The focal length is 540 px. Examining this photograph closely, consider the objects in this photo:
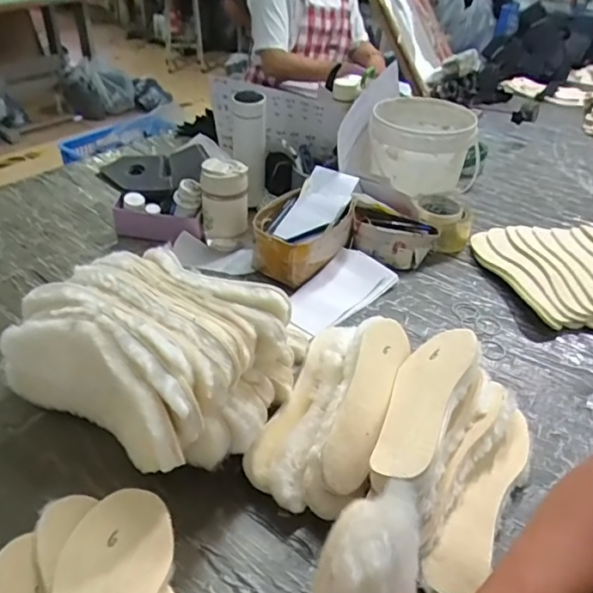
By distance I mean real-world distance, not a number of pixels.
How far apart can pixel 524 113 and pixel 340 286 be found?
0.838 m

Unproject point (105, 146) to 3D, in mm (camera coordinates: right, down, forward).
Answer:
(-617, -484, 1738)

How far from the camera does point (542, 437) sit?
0.686 meters

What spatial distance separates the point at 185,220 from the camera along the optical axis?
96.2cm

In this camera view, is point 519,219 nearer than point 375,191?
No

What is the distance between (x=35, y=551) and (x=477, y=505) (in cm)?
45.2

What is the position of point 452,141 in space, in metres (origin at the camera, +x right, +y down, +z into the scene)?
(0.280, -0.278, 0.965)

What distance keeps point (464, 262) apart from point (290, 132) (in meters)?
0.431

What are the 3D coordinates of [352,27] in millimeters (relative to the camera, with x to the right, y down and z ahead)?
(167, -800, 1599)

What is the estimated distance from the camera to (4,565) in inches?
19.83

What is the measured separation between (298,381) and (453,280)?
0.426m

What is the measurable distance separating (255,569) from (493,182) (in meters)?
1.065

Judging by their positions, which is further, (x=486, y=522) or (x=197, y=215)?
(x=197, y=215)

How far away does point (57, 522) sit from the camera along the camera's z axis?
0.535 m

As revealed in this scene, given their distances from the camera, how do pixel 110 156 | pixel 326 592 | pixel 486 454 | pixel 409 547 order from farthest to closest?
pixel 110 156 > pixel 486 454 > pixel 409 547 > pixel 326 592

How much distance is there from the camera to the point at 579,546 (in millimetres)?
307

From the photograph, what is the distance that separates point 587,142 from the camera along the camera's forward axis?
148.5cm

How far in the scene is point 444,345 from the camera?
0.700 metres

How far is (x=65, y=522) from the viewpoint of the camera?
0.532 metres

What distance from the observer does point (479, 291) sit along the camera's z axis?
93.9 cm

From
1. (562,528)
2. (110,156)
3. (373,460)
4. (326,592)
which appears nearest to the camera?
(326,592)

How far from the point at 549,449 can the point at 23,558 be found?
60.0cm
